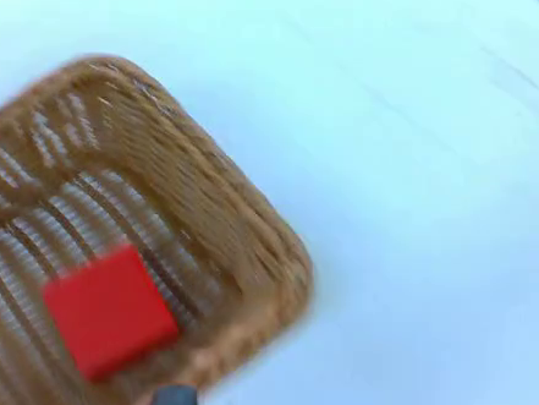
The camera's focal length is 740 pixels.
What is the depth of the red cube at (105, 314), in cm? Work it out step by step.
True size ≈ 6.1 cm
Edge pixels: (62, 337), (155, 288)
Size in pixels = sqrt((155 - 62)^2 + (337 - 288)^2) = 105 px
Depth = focal length * true size / size in pixels = 740 * 6.1 / 105 = 43.0 cm
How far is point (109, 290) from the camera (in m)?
0.439
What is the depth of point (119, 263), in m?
0.443
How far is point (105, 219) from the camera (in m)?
0.515
